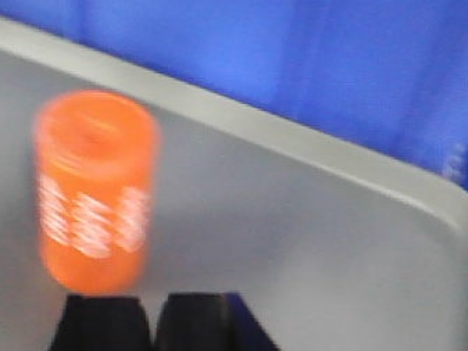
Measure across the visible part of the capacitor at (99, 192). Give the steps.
Actual size ≈ 4.5 cm
Edge pixels: (36, 192), (152, 192)
Size in the image = 152 - 36 = 116 px
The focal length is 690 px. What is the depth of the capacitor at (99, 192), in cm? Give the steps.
Distance = focal length × actual size / size in the image = 690 × 4.5 / 116 = 26.8 cm
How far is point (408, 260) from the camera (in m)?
0.334
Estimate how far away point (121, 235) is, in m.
0.274
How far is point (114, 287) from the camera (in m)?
0.307
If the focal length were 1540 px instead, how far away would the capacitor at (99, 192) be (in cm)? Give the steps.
Distance = focal length × actual size / size in the image = 1540 × 4.5 / 116 = 59.7 cm
